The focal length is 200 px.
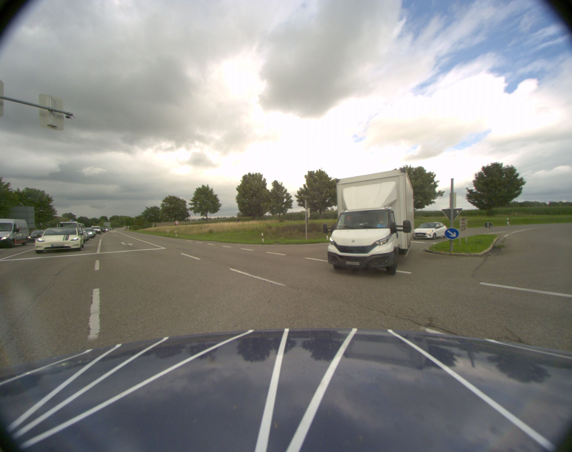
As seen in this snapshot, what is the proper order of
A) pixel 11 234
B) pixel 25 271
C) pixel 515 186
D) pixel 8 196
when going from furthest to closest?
pixel 515 186 > pixel 8 196 > pixel 11 234 > pixel 25 271

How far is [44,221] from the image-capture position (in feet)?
152

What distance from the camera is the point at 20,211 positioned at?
3550 centimetres

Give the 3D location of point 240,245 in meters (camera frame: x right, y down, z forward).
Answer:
(-4.19, 1.52, 18.06)

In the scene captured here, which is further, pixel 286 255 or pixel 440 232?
pixel 440 232

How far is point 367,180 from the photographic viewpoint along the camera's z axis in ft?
26.7

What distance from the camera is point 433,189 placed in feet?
120

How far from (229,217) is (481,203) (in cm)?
6356

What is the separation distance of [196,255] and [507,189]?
56554mm

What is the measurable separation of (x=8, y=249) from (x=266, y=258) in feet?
74.7

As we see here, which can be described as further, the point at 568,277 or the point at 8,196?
the point at 8,196

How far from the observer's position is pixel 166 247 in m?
16.1

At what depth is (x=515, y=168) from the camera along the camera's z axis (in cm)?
3904

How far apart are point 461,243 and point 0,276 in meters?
21.1

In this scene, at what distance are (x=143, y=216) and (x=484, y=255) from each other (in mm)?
91935

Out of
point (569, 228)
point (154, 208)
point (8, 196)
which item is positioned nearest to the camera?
point (569, 228)

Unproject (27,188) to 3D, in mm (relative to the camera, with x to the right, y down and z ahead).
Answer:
(-57977, -8829, 44871)

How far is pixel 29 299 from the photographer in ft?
15.7

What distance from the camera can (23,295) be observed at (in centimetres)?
509

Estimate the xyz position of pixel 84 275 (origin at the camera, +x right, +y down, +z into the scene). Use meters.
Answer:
(-7.19, 1.67, 7.13)

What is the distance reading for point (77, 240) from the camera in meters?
13.3

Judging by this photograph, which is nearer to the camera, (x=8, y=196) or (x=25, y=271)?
(x=25, y=271)

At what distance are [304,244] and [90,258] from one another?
45.8 feet
